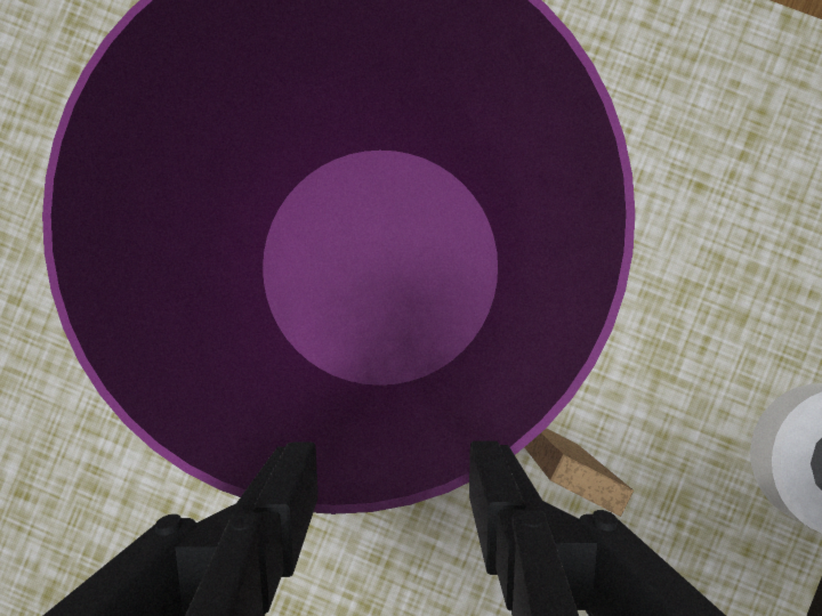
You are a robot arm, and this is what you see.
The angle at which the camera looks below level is 88°.
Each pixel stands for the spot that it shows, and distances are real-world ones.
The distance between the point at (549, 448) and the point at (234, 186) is 214mm.
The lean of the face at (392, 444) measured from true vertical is 4°.
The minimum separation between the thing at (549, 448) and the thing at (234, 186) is 49mm.
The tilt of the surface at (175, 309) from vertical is 4°.
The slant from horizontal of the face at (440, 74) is 85°.
